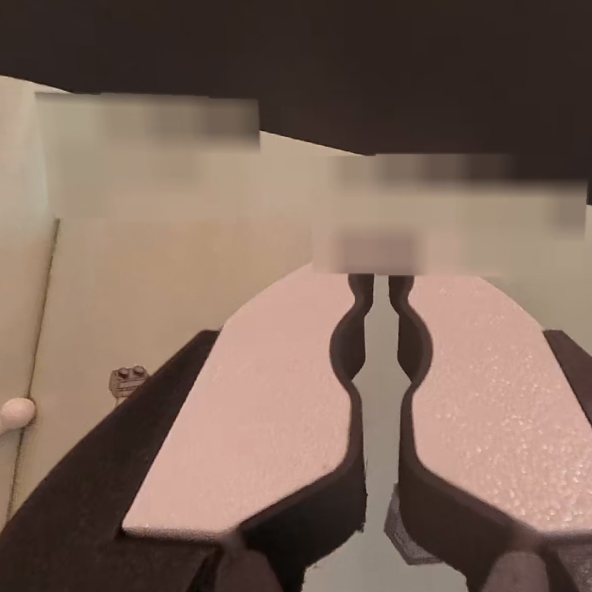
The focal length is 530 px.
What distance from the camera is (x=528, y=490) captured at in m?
0.065

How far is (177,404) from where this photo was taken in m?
0.085

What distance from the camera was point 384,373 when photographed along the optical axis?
155 mm

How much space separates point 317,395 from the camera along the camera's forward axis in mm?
83

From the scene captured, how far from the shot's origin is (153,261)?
17.9 centimetres

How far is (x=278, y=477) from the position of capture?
72 millimetres

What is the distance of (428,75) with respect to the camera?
5.87 inches

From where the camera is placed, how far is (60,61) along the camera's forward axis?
0.624 ft
